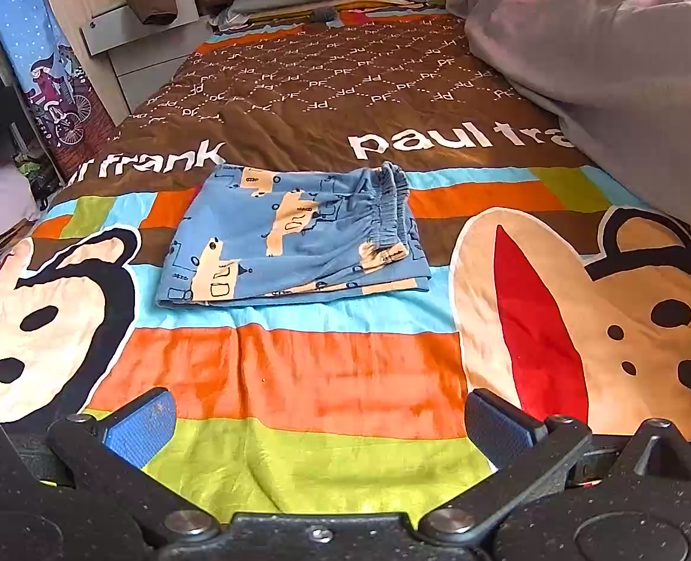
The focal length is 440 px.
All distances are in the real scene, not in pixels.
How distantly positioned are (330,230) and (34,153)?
1298 mm

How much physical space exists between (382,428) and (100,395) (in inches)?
8.67

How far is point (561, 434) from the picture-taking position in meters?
0.081

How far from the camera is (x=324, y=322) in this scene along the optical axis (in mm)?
354

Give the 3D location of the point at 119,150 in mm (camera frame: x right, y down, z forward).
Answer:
(-363, -211, 637)

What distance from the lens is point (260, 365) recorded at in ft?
1.068

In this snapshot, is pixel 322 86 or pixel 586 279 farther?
pixel 322 86

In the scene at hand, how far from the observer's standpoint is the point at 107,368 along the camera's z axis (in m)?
0.331

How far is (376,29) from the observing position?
1030mm

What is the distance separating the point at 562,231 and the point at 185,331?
14.11 inches

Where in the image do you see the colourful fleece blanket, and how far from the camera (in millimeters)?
[315, 381], 313 millimeters

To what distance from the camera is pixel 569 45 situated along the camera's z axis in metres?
0.540

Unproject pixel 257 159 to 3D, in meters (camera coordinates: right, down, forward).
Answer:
(-0.114, -0.160, 0.568)

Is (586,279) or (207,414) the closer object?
(207,414)

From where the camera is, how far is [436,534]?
0.177 ft

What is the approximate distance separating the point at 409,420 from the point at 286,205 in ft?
0.776

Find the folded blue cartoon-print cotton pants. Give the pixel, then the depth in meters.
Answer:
[293,240], 0.397 meters

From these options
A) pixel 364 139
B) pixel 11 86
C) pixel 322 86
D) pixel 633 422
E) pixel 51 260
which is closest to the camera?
pixel 633 422

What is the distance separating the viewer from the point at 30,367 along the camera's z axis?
330 millimetres
